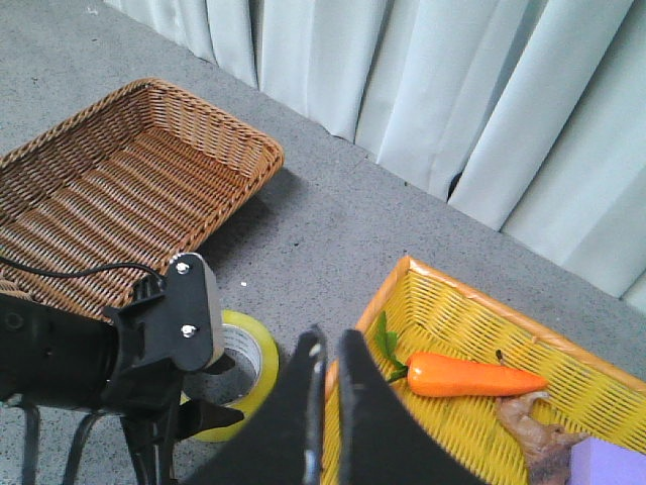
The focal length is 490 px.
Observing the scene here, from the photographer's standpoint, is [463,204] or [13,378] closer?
[13,378]

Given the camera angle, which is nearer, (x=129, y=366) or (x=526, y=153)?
(x=129, y=366)

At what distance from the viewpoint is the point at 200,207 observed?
1.973 ft

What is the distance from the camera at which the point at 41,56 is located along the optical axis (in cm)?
76.6

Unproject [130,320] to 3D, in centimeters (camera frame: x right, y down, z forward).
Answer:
(-11.9, 5.4, 30.1)

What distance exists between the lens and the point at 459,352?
52.4cm

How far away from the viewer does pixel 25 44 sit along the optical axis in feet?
2.555

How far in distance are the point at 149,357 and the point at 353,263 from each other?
339 mm

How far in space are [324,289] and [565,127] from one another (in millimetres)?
320

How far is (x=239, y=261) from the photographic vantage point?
1.889 ft

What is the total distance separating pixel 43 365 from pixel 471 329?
392 millimetres

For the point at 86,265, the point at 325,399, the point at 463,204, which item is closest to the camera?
the point at 325,399

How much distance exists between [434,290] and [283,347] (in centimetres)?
17.0

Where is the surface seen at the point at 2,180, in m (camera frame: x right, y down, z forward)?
(-0.352, -0.056, 0.540)

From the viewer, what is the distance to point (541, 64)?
0.475m

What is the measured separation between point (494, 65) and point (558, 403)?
34.5 centimetres

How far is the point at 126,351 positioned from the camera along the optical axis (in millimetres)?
287

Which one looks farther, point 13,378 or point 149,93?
point 149,93

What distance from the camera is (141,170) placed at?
0.628 m

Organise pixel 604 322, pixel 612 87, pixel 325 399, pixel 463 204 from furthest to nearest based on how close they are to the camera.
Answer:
pixel 463 204 → pixel 604 322 → pixel 612 87 → pixel 325 399

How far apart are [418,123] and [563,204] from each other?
19.5 centimetres

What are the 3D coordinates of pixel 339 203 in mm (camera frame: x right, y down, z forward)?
(17, -38, 651)

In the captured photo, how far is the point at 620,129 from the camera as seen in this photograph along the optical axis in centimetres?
49.9
